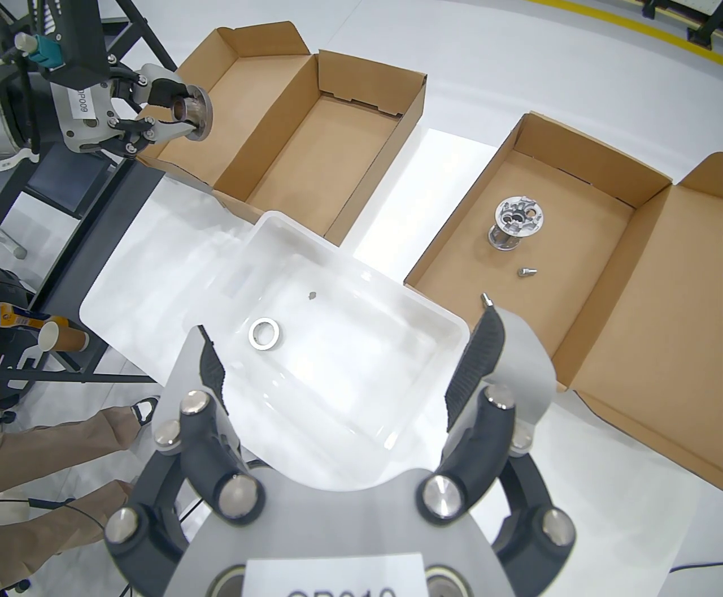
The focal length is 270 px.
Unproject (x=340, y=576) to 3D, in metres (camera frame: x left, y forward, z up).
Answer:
(0.002, 0.047, -0.050)

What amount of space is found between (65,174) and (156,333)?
1.375 m

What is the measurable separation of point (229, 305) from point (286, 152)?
11.53 inches

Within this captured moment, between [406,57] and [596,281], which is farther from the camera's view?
[406,57]

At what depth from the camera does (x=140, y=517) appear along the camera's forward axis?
6.1 cm

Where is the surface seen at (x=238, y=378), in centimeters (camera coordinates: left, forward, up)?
(17.4, 40.7, -12.3)

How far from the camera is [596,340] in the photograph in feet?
0.926

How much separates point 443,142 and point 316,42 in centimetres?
135.4

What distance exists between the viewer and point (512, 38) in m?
1.131

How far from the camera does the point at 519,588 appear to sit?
0.174ft

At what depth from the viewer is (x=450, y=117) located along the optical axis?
109.0cm

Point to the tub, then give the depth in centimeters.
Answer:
(362,266), 33.3 centimeters

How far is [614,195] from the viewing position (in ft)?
1.245

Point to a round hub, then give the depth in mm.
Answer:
(517, 220), 341 mm

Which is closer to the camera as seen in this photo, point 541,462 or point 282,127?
point 541,462

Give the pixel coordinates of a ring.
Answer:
(265, 334)

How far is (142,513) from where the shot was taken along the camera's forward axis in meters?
0.062

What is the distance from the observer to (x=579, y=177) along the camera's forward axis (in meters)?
0.393

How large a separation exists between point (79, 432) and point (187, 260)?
87.3 cm

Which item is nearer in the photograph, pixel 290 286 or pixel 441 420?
pixel 441 420
